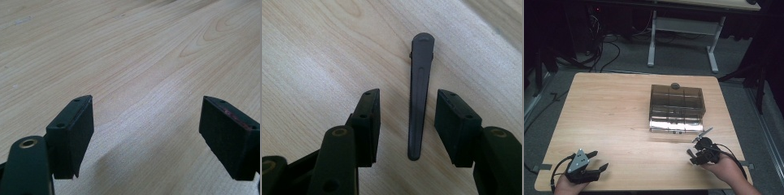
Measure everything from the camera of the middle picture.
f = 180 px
Prompt: Between the surface at (354, 115) and the surface at (429, 149), which is nearer the lens?
Response: surface at (354, 115)

Prompt: Please tell me the depth of the surface at (364, 15) as seen from the camera. Give it in mm. Digits only.
Response: 115

Prompt: Does the slim dark hair clip seen at (420, 77) sit beyond the 80 millimetres mark from the camera? Reply YES or NO.
Response: YES.

Prompt: If I'm looking through this camera, how far away is the surface at (276, 73), in mm? Digits only.
Response: 123

Prompt: What distance separates the surface at (282, 24) from the camera, in mm? Digits only.
Response: 121

Prompt: At what distance from the camera does the surface at (501, 106) appear, in mm? Digits only.
Response: 109

Prompt: Now find how far the surface at (429, 149) is from the slim dark hair clip seen at (420, 77). Give it in mm. Digits only.
Response: 47

Prompt: From the camera's point of view, is the surface at (489, 29) more than 200 millimetres away? Reply YES or NO.
Response: NO.

